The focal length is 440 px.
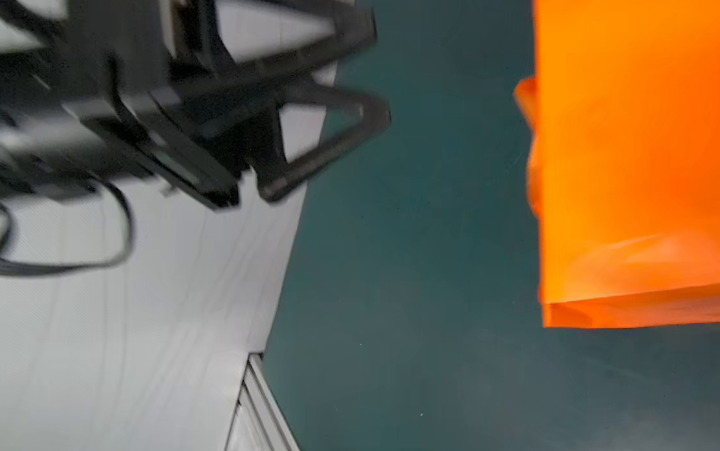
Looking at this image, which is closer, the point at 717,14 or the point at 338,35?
the point at 717,14

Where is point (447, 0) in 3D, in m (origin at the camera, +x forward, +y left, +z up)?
(0.383, -0.078, 0.178)

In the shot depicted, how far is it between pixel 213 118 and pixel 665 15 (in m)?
0.169

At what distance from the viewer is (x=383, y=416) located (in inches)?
13.99

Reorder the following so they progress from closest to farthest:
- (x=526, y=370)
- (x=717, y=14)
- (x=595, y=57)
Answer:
(x=717, y=14) → (x=595, y=57) → (x=526, y=370)

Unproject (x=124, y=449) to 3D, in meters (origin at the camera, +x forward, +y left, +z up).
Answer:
(0.626, 0.302, -0.278)

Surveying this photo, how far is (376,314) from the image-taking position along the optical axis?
0.391 meters

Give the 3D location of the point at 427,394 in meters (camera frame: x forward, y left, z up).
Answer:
(0.314, -0.051, -0.118)

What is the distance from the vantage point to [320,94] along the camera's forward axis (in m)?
0.219

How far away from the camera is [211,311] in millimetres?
585

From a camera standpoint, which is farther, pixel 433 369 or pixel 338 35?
pixel 433 369

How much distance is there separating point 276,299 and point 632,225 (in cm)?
52.2

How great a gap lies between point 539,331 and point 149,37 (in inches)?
8.72

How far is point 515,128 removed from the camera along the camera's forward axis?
288 millimetres

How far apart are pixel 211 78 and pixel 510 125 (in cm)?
19.3

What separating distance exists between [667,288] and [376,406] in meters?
0.288

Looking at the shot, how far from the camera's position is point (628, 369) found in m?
0.189

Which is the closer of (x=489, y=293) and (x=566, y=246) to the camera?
(x=566, y=246)

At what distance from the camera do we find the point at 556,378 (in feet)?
0.731

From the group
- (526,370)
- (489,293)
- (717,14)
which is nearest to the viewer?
(717,14)

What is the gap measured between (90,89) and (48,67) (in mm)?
35

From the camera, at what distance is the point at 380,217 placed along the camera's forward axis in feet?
1.358

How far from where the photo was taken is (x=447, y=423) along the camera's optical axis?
11.37 inches
